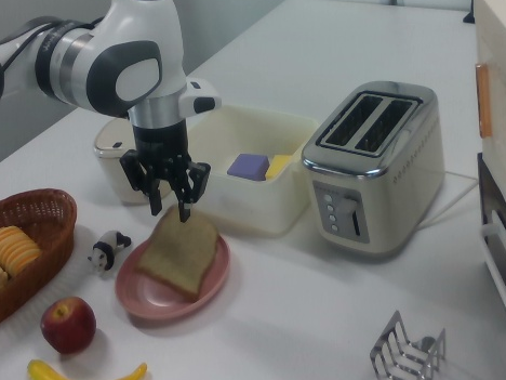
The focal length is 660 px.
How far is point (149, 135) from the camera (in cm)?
90.1
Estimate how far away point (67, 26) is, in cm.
81.9
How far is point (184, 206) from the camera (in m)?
0.986
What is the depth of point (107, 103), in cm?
77.7
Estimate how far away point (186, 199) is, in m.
0.976
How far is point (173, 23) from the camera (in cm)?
83.9
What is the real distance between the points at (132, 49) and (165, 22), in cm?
6.6
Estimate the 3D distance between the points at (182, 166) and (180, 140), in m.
0.042
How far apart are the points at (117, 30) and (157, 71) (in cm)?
7.1
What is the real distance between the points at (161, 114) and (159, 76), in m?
0.072
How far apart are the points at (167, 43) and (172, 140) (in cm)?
14.5
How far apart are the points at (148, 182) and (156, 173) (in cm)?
1.9
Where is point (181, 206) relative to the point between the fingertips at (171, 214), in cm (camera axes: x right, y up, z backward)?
1.9, 1.8, 3.3
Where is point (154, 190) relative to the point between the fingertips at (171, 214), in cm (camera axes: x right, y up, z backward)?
-2.4, 4.0, 1.5
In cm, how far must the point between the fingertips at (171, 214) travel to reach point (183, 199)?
5.7
